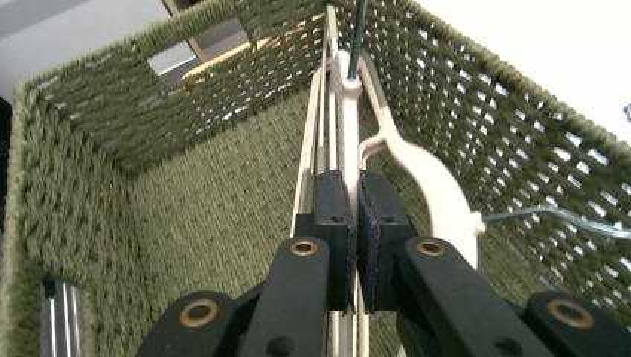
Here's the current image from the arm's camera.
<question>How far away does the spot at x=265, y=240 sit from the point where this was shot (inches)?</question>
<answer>approximately 10.2 inches</answer>
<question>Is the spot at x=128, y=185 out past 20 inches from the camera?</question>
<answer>no</answer>
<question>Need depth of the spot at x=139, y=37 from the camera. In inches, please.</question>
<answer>approximately 9.5 inches</answer>
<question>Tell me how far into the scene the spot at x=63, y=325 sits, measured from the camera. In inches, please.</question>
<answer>approximately 6.2 inches</answer>
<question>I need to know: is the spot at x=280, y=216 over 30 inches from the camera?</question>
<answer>no</answer>
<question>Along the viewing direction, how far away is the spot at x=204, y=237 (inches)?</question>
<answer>approximately 10.7 inches</answer>
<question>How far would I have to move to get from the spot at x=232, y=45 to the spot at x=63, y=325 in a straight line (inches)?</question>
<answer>approximately 58.8 inches</answer>
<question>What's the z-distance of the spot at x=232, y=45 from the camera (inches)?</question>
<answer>approximately 57.6 inches</answer>
